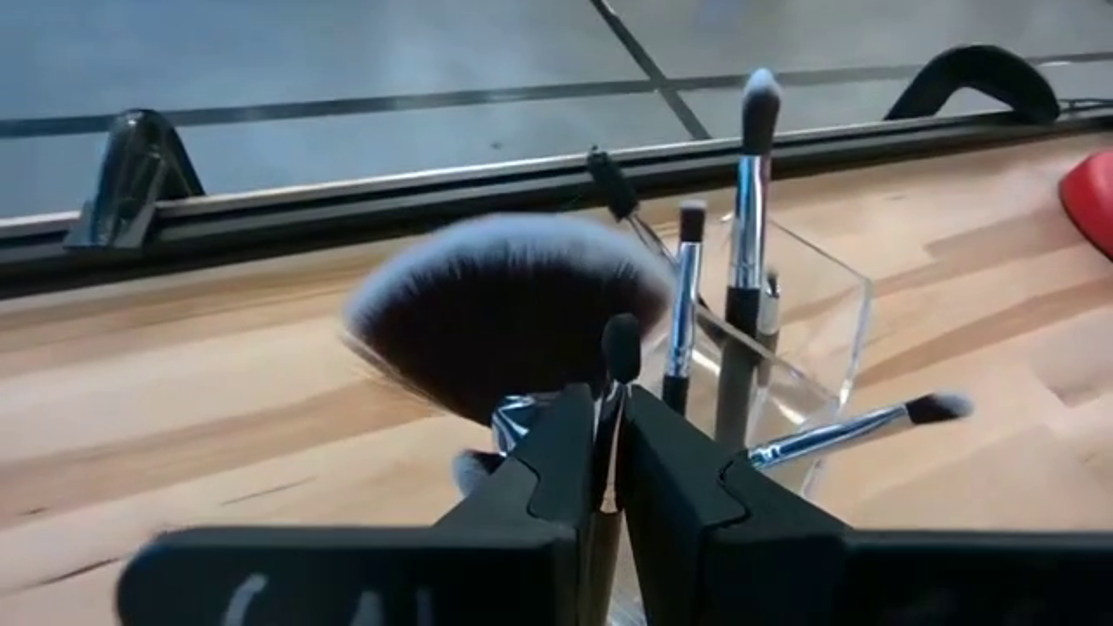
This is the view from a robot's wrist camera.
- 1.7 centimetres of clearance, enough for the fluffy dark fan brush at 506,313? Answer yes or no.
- No
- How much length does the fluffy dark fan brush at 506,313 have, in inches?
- Best guess, 2.5 inches.
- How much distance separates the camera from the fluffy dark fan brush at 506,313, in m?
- It's about 0.118 metres away.
